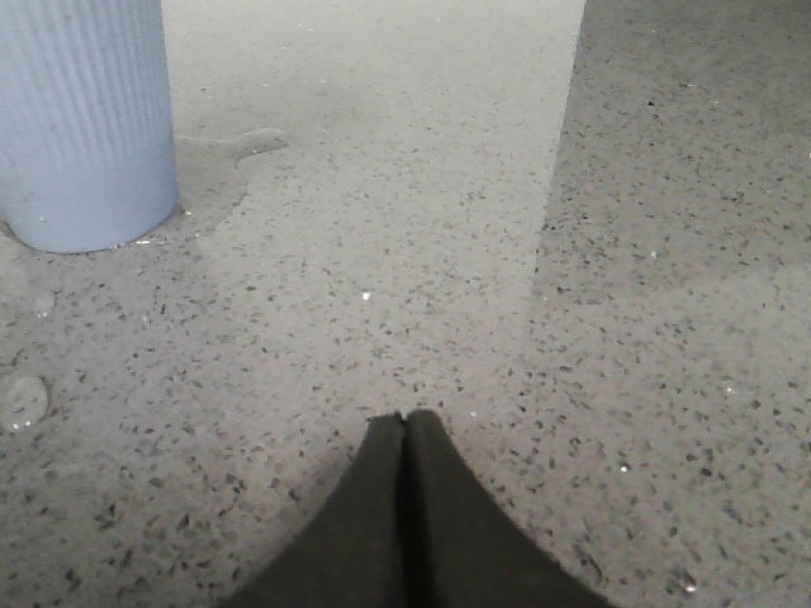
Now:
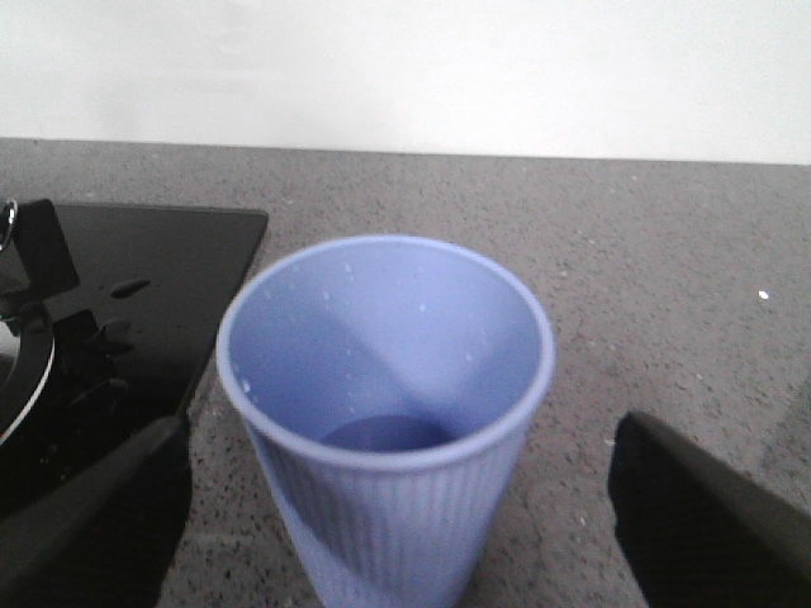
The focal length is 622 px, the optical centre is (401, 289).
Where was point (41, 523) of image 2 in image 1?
on the gripper
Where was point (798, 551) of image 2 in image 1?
on the gripper
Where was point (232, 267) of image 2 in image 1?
out of view
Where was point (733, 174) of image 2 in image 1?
out of view
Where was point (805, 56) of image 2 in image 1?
out of view
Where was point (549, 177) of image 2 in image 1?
out of view
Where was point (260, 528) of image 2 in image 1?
out of view
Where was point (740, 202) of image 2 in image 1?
out of view
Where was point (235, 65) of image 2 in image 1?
out of view
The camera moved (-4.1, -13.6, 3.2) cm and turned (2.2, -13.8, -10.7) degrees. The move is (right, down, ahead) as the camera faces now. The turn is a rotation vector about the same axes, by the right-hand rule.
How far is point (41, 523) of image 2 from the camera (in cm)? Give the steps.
Match in image 1: it moves with the camera, so can't triangulate
Depth ≈ 8.0 cm
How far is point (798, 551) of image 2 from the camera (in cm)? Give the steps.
Match in image 1: it moves with the camera, so can't triangulate
Depth ≈ 6.7 cm
